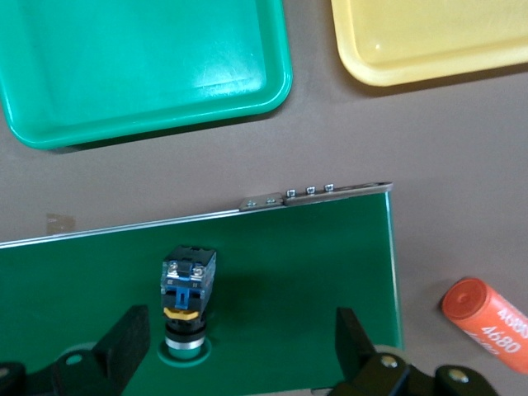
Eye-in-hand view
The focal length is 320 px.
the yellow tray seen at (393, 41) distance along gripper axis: 13.4 cm.
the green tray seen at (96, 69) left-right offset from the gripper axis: Left by 14.4 cm.
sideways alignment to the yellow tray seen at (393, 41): Right by 12.3 cm.
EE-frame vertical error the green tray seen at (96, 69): Up by 16.3 cm.
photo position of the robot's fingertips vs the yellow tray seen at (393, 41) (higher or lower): Lower.
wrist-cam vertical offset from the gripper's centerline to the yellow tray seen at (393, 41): Up by 18.4 cm.
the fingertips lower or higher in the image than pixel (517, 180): Lower.
